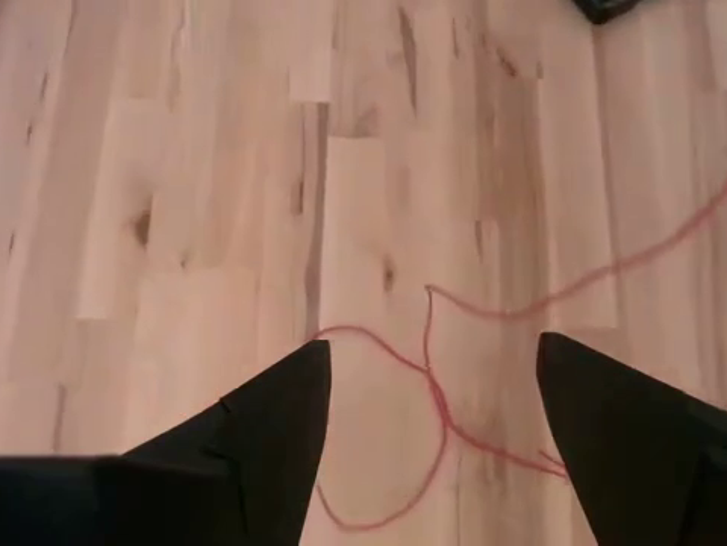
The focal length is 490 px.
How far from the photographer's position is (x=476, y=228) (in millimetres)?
377

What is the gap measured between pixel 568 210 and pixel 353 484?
0.857 ft

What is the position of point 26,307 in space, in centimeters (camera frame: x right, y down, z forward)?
(-24.5, 2.5, 36.7)

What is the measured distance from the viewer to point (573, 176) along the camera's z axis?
15.17 inches

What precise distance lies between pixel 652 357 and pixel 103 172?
1.447 feet

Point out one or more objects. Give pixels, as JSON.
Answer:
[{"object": "cord", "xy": [429, 326]}]

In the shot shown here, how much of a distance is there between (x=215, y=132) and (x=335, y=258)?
0.142 metres

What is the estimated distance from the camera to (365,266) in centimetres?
37.1

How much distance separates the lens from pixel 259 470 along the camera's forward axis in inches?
2.75

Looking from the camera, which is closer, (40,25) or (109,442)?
(109,442)

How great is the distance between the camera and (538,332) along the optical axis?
1.172ft

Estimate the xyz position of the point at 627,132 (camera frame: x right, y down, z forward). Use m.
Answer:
(0.218, -0.116, 0.393)

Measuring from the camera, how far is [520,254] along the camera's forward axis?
0.371 meters

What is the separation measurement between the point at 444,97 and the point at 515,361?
21.9 centimetres

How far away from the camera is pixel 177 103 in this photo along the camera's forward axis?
403mm

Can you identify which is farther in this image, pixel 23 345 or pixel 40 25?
pixel 40 25

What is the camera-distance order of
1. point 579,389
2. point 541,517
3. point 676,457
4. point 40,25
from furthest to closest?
point 40,25 > point 541,517 > point 579,389 > point 676,457

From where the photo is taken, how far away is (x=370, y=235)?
0.376 metres
